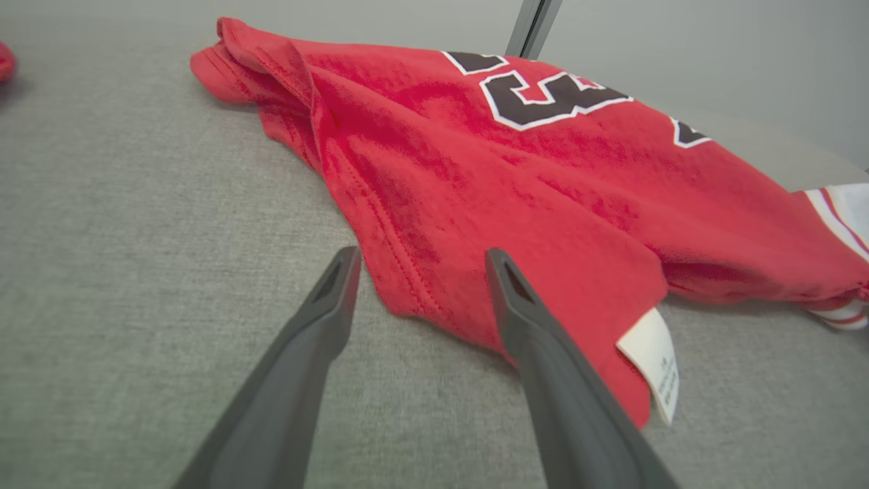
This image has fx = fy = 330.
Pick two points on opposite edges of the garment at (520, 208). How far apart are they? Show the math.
Physical span ≈ 30.7 cm
Edge pixels: (192, 59), (726, 302)
Span in the image = sqrt((726 - 192)^2 + (302 - 59)^2) = 587 px
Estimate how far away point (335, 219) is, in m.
0.147
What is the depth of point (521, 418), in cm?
11.0
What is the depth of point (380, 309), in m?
0.124
